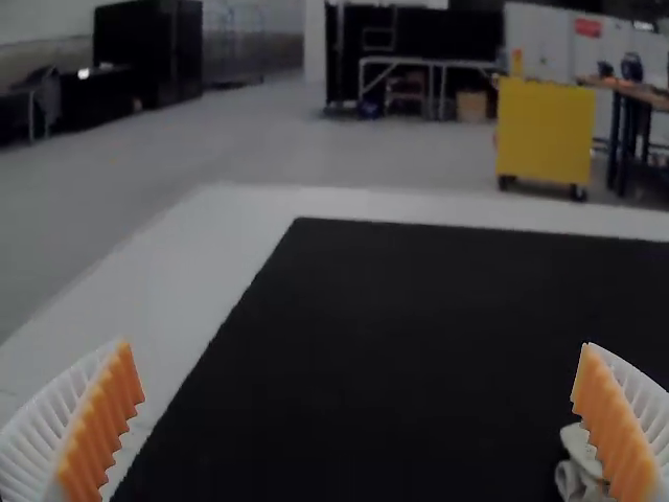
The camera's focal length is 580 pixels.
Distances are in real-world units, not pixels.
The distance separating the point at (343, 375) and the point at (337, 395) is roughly 3 cm.
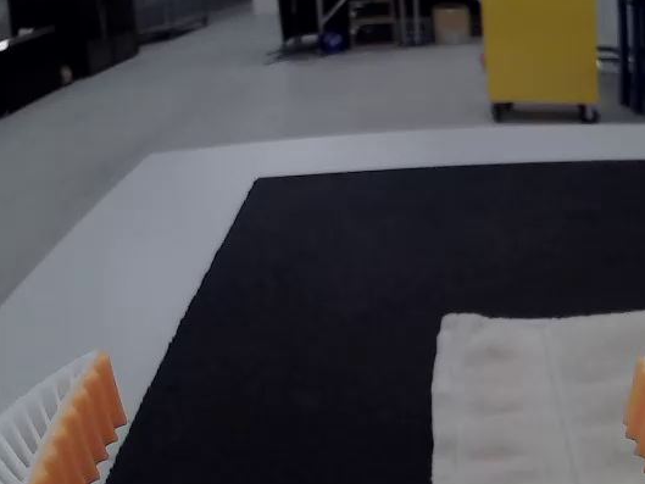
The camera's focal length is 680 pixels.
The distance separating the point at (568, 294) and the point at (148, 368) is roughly 36 cm.
